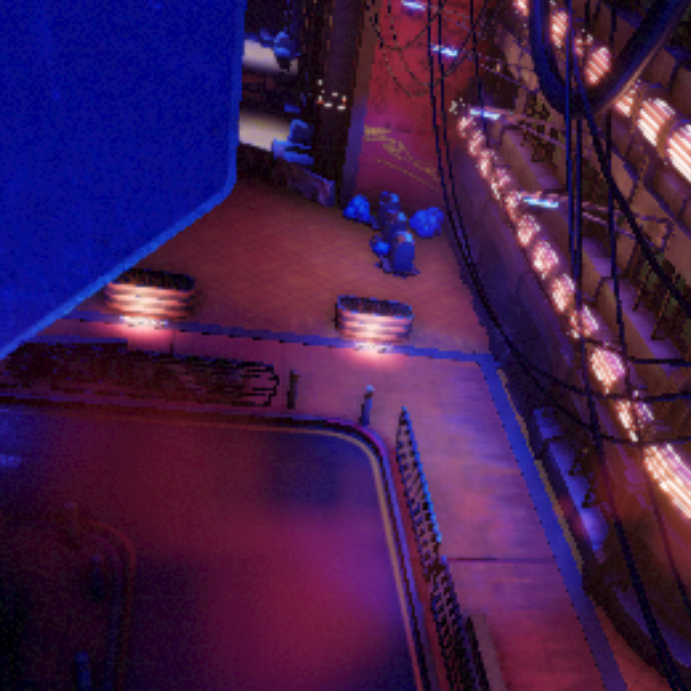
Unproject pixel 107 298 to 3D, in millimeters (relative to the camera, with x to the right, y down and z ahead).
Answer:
(-5976, -916, 25385)

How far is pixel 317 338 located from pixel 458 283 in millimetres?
7188

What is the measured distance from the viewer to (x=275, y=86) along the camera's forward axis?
44135mm

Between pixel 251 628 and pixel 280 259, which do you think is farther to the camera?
pixel 280 259

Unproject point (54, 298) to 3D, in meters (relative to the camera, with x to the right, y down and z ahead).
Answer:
(-1.68, -0.20, 5.86)

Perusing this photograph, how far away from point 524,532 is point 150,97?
16333 mm

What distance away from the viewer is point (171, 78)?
5258mm

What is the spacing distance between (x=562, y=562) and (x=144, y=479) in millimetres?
9510

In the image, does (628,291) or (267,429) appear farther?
(267,429)

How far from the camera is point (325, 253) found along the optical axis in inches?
1218

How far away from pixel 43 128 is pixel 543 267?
1808 centimetres

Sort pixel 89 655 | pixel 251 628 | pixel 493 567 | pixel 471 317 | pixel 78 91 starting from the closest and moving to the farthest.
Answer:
pixel 78 91 < pixel 89 655 < pixel 251 628 < pixel 493 567 < pixel 471 317

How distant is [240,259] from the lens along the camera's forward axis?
29436 mm

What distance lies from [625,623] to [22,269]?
14959 millimetres

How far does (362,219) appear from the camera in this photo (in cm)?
3344

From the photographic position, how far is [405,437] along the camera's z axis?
2237 centimetres

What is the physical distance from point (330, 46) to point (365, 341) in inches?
507

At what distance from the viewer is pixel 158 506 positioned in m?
19.2

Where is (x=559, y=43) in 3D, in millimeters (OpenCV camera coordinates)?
(5644, -7478, 22890)

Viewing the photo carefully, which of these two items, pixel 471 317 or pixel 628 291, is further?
pixel 471 317

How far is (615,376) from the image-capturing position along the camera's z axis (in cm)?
1745

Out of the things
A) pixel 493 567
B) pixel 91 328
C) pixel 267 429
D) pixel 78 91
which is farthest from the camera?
pixel 91 328

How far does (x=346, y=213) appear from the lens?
33511 mm
